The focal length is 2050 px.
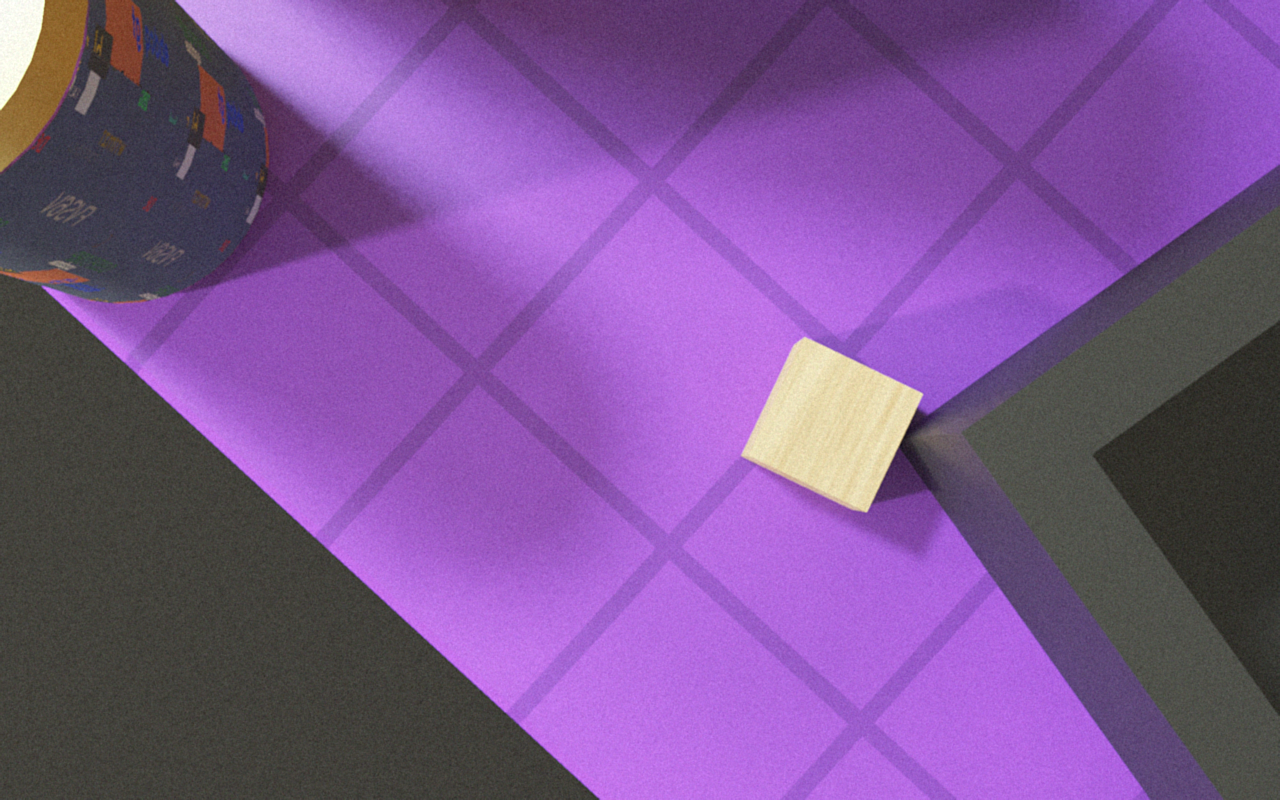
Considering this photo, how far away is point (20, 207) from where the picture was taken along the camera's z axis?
0.858ft

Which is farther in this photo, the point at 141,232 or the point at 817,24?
the point at 817,24

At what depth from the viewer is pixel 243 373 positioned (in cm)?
37.3

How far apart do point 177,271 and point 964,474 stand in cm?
13.8

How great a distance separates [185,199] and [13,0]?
8.0 centimetres

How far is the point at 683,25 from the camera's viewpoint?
14.80 inches

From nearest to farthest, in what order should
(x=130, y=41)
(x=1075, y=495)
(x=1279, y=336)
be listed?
(x=130, y=41), (x=1075, y=495), (x=1279, y=336)

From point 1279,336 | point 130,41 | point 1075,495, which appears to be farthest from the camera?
point 1279,336

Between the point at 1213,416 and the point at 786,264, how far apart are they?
0.08 m

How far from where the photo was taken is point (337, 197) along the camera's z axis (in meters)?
0.37

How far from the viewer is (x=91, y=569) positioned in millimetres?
1140

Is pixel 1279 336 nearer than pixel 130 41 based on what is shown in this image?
No

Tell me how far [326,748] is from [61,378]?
0.833ft

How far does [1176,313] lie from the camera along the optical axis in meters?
0.30

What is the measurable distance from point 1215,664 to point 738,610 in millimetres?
99

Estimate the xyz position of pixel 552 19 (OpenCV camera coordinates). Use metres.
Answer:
(-0.016, -0.070, 0.376)

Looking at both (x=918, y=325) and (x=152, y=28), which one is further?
(x=918, y=325)

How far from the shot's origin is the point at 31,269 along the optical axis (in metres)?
0.31

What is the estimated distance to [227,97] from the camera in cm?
33.2

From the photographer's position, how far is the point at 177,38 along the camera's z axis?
0.975ft

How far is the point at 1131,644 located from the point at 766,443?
0.08m

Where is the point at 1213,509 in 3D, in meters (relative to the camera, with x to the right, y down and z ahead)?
(0.104, 0.020, 0.371)

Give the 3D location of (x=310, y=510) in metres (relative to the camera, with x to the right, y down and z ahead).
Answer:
(-0.060, 0.020, 0.372)
